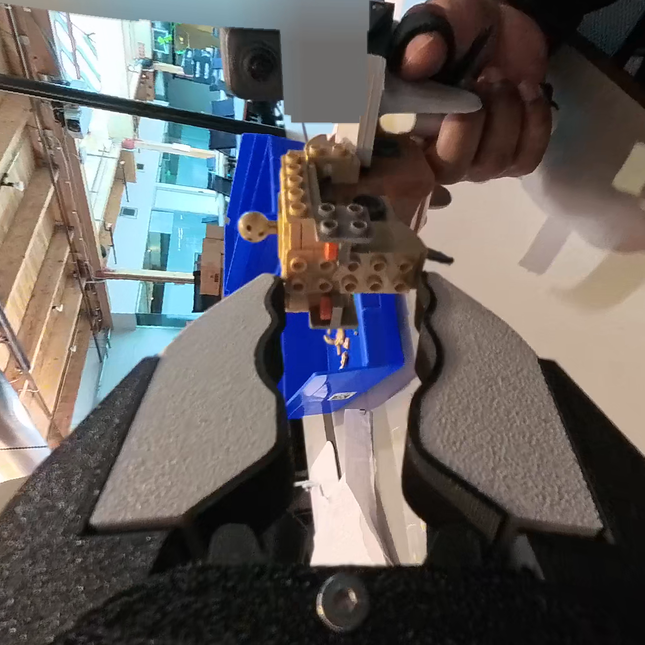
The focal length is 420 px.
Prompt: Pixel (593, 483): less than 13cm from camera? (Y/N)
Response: Y

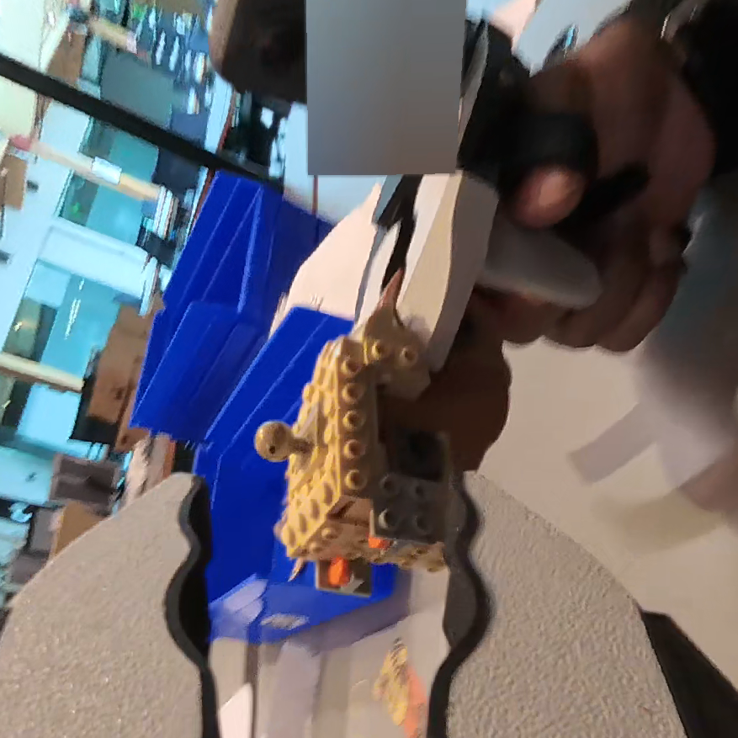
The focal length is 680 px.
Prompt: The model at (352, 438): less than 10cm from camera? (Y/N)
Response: N

